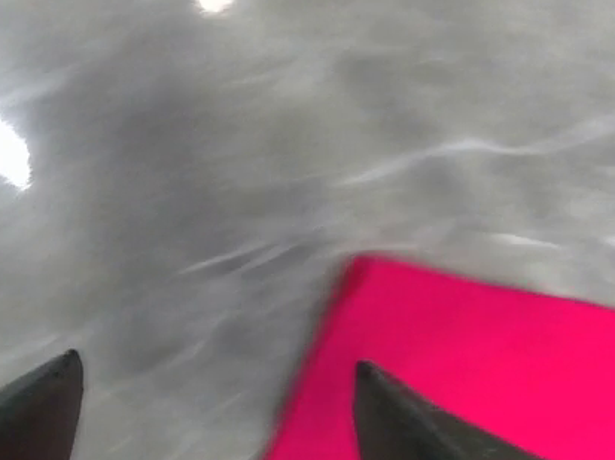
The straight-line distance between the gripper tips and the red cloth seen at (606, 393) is 17.6 centimeters.
